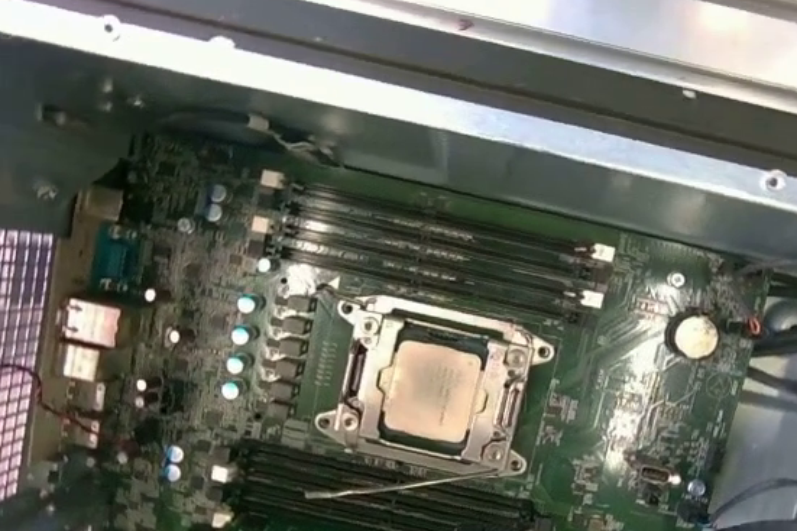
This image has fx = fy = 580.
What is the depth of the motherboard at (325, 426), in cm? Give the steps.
Physical span: about 31.3 cm
Edge pixels: (51, 379), (711, 494)
Apparent span = sqrt((711 - 51)^2 + (494 - 379)^2) = 670 px
Depth = focal length * physical span / apparent span = 580 * 31.3 / 670 = 27.1 cm
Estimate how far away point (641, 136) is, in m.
0.12
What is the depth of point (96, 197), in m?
0.24
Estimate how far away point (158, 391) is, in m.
0.28
